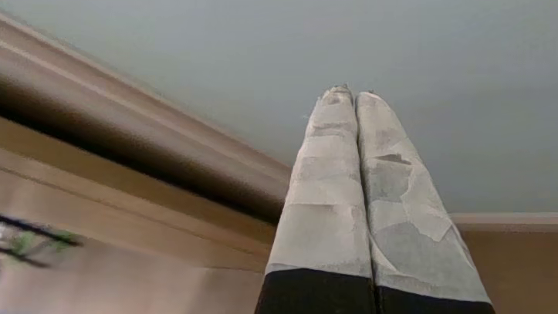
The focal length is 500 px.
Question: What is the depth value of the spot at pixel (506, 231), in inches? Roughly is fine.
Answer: 42 in

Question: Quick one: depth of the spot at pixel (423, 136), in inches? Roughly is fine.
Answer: 28 in

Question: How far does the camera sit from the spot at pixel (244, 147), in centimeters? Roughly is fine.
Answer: 99 cm

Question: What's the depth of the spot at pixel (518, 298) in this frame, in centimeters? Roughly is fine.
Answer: 99 cm

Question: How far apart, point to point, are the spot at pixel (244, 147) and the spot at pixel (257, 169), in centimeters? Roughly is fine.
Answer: 6 cm

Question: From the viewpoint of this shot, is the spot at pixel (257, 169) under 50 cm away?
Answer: No

